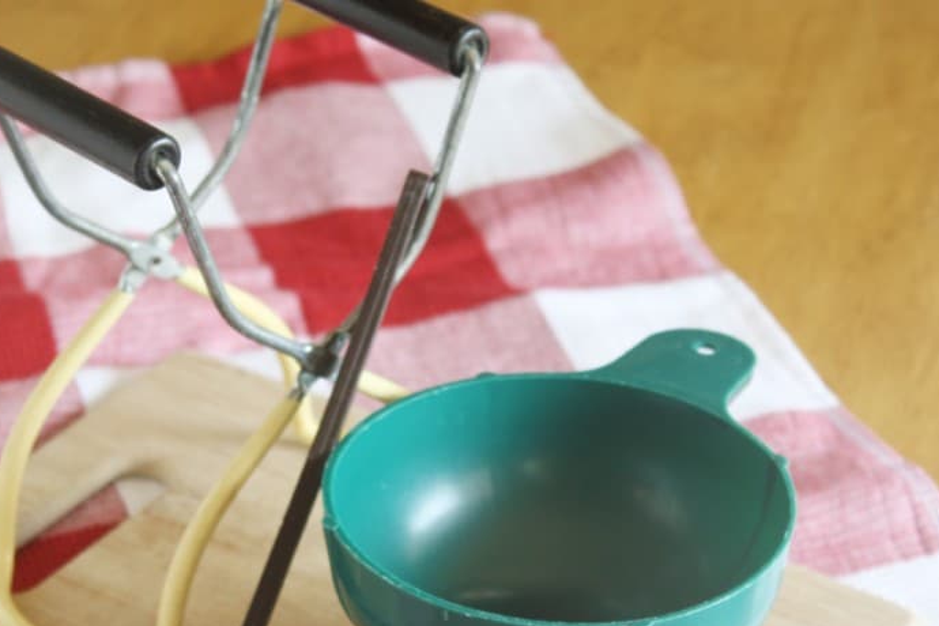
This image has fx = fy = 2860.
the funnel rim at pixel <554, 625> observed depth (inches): 31.3
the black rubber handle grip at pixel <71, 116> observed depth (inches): 32.5
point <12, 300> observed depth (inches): 46.2
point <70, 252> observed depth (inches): 48.2
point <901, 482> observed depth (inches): 40.7
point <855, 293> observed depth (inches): 47.0
